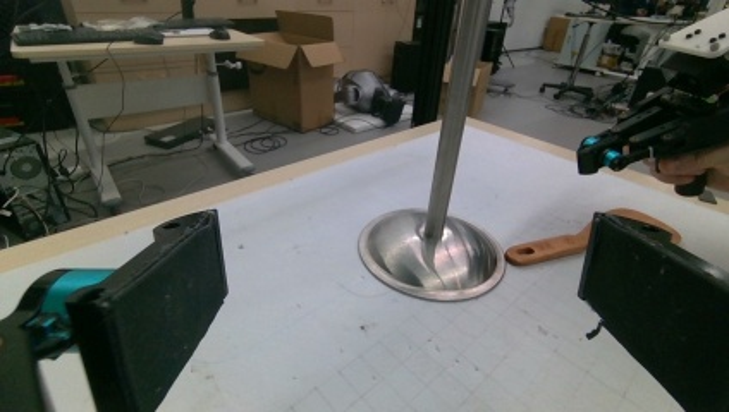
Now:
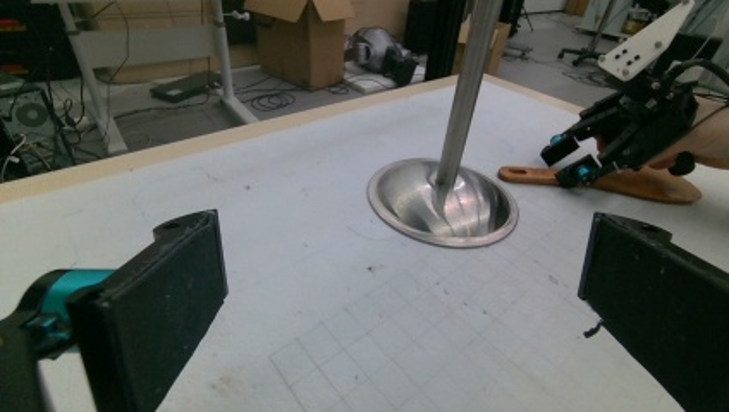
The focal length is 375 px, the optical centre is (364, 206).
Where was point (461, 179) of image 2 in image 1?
[449, 229]
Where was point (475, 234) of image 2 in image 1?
[464, 286]
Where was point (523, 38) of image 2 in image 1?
[505, 75]
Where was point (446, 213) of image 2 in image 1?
[436, 266]
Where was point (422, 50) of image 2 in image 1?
[408, 89]
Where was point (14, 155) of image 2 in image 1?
[6, 208]
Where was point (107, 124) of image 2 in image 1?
[101, 173]
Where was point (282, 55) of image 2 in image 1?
[274, 100]
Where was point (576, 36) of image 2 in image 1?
[555, 71]
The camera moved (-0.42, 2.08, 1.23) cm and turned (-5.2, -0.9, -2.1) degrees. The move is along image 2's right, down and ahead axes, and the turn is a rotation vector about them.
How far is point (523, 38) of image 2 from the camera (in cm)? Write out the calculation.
Same point in image 1: (505, 75)
Lens distortion: small
Corrected for the turn = (505, 75) rotated by (5.2, 0.9, 2.1) degrees = (523, 40)
Parallax in y = 40 − 38 = 2 px, too small to triangulate
Depth ≈ 419.0 cm
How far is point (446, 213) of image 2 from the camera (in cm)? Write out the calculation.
Same point in image 1: (436, 266)
Lens distortion: small
Corrected for the turn = (436, 266) rotated by (5.2, 0.9, 2.1) degrees = (440, 234)
Parallax in y = 234 − 213 = 21 px
Pixels from centre = 234 − 206 = 28 px
Depth = (focal length × move down − pixels from centre × move ahead) / parallax = (375 × 2.08 − 28 × 1.23) / 21 = (780 − 34.44) / 21 = 745.56 / 21 = 35.5 cm
